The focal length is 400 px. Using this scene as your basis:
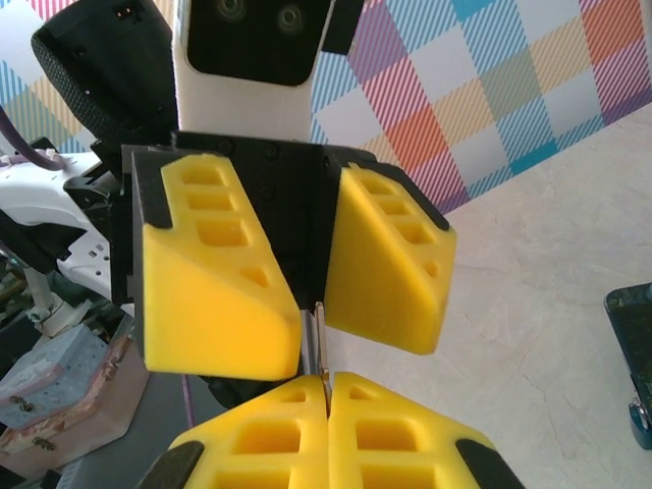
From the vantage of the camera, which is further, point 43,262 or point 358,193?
point 43,262

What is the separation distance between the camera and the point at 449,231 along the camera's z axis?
113 millimetres

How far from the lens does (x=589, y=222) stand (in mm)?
504

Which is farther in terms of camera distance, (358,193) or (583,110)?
(583,110)

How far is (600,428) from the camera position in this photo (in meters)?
0.331

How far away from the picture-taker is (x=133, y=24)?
17.6cm

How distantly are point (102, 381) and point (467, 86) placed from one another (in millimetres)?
794

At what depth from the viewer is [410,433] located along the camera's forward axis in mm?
70

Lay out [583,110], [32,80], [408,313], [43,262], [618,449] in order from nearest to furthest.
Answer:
[408,313] → [618,449] → [43,262] → [32,80] → [583,110]

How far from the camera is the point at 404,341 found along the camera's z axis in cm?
10.3

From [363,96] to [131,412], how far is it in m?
0.677

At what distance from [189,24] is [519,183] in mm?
637

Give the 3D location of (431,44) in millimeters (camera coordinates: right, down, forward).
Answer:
(172, -314, 619)

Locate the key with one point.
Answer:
(317, 341)

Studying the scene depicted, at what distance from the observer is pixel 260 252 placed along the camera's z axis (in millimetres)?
82

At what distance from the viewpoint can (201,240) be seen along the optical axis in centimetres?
8.6

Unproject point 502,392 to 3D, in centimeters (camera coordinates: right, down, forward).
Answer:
(18.1, 14.6, 39.7)

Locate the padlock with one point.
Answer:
(640, 420)

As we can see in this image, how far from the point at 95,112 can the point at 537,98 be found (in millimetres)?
703
